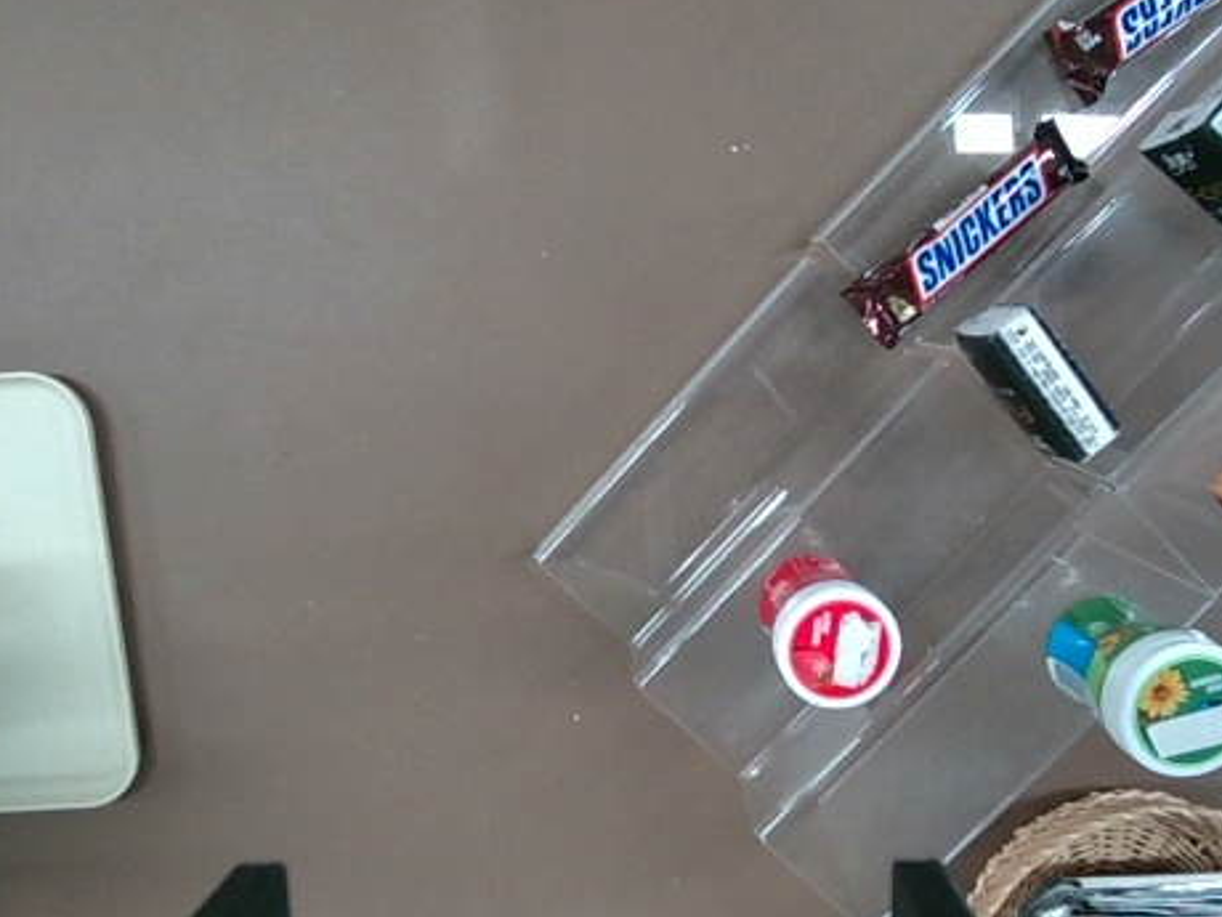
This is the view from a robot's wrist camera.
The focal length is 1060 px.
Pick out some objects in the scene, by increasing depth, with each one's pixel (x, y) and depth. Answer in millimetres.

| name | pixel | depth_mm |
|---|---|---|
| small black box | [1034, 376] | 439 |
| chocolate bar | [896, 291] | 494 |

